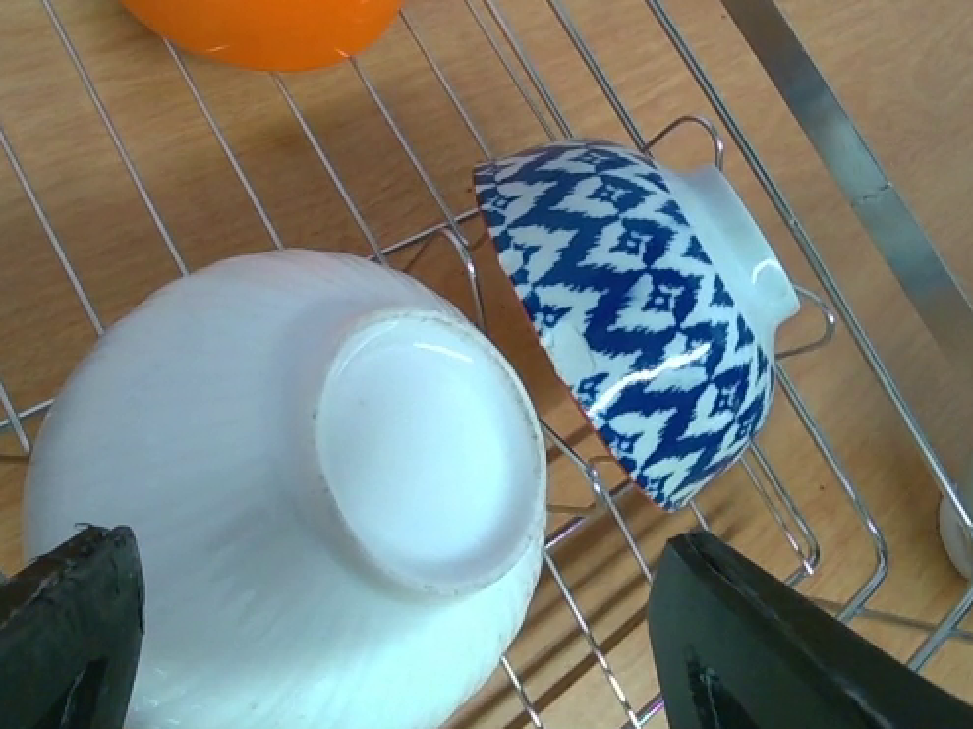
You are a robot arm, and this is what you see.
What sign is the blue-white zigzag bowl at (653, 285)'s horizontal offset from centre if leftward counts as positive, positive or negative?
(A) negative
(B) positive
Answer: (A) negative
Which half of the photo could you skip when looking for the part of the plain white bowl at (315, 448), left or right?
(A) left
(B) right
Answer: (B) right
